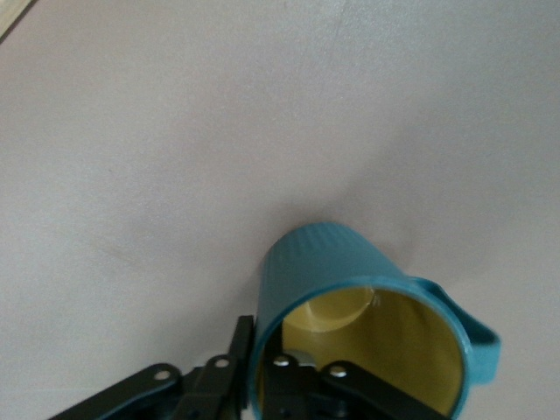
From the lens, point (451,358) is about 0.138 metres away.
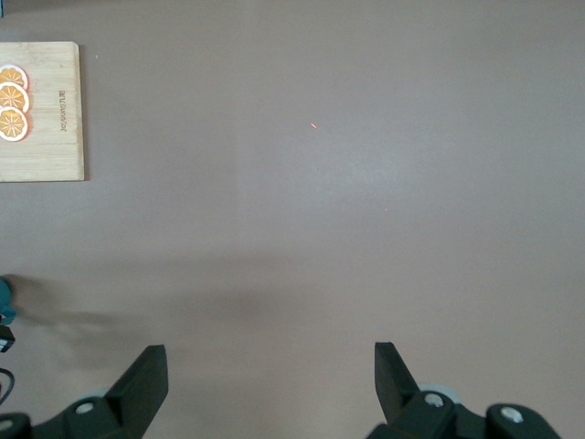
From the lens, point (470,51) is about 0.609 metres away.
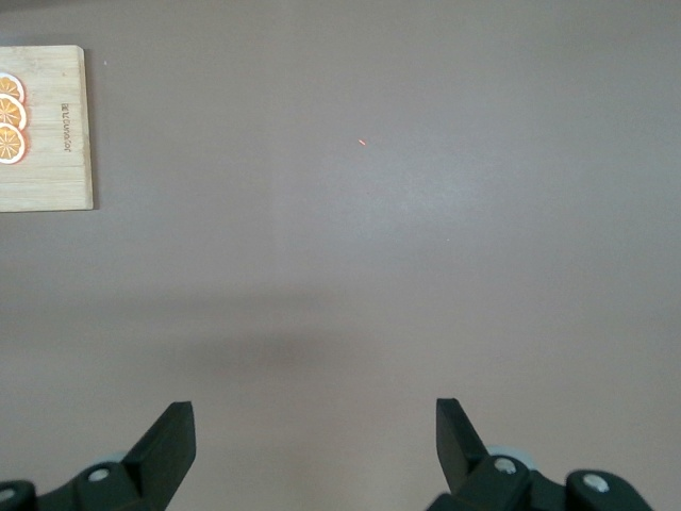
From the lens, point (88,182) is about 0.616 metres away.
